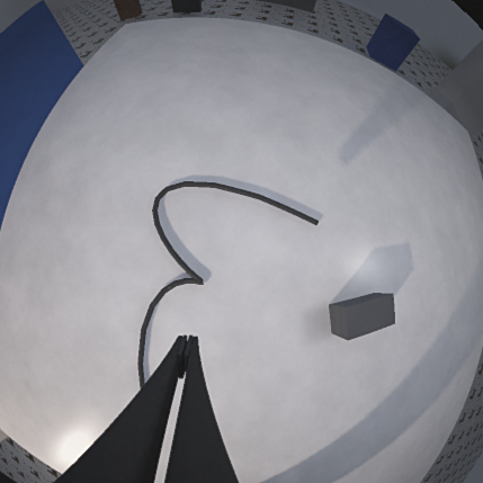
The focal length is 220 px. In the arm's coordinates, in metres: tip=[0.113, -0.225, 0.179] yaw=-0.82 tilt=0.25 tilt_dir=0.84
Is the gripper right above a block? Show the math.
Block: at (361, 315)
Spot straight below the gripper: (202, 320)
Offset right in the image ≈ 0.145 m
Offset up in the image ≈ 0.004 m
Image right, in the arm's axes = (cos(yaw), sin(yaw)) = (cos(-0.82), sin(-0.82)) = (0.682, -0.731)
Image up, in the arm's axes = (-sin(yaw), cos(yaw)) = (0.731, 0.682)
Move = offset right × image right + offset up × image up = 0.145 × (0.682, -0.731) + 0.004 × (0.731, 0.682) = (0.102, -0.103) m
Target = tip + move = (0.113, -0.225) + (0.102, -0.103) = (0.215, -0.328) m
Length of the move = √(0.102² + (-0.103)²) = 0.145 m
Lined up (within 0.02 m)? 0.145 ≥ 0.02, so no
